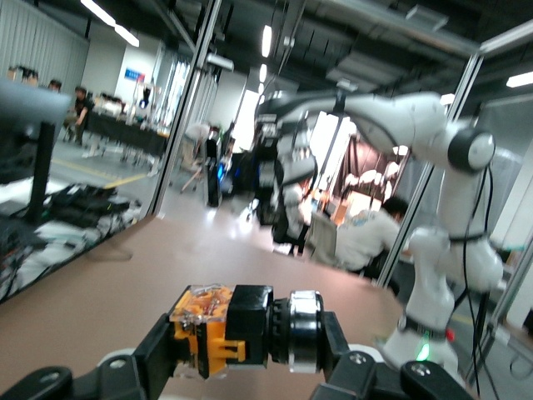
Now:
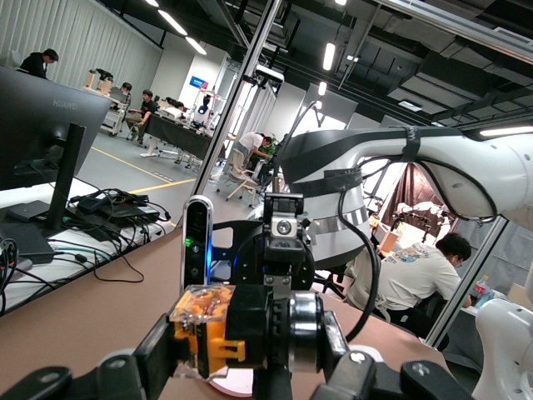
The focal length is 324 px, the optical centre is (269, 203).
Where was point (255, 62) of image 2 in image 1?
[205, 52]
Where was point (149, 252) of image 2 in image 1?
[130, 235]
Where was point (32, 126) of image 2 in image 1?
[6, 125]
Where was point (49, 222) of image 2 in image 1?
[30, 218]
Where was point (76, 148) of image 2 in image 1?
[50, 143]
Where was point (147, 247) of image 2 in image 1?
[127, 231]
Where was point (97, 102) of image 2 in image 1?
[59, 99]
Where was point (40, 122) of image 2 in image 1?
[13, 121]
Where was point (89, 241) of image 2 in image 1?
[72, 230]
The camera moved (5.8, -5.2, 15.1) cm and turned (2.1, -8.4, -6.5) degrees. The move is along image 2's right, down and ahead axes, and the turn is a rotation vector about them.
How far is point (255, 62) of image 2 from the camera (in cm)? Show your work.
Match in image 1: (205, 52)
Lens distortion: small
Without the rotation = (205, 52) rotated by (-2.1, 8.4, 6.5) degrees = (270, 65)
Parallax in x = 270 − 255 = 15 px
Pixels from centre = 270 − 269 = 1 px
Depth = (focal length × move right − pixels from centre × move ahead) / parallax = (324 × 5.8 − 1 × 15.1) / 15 = (1879.2 − 15.1) / 15 = 1864.1 / 15 = 124.3 cm
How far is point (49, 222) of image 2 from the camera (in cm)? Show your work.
Match in image 1: (30, 218)
Lens distortion: small
Without the rotation = (30, 218) rotated by (-2.1, 8.4, 6.5) degrees = (96, 206)
Parallax in x = 96 − 49 = 47 px
Pixels from centre = 96 − 269 = -173 px
Depth = (focal length × move right − pixels from centre × move ahead) / parallax = (324 × 5.8 − (-173) × 15.1) / 47 = (1879.2 − (-2612.3)) / 47 = 4491.5 / 47 = 95.6 cm
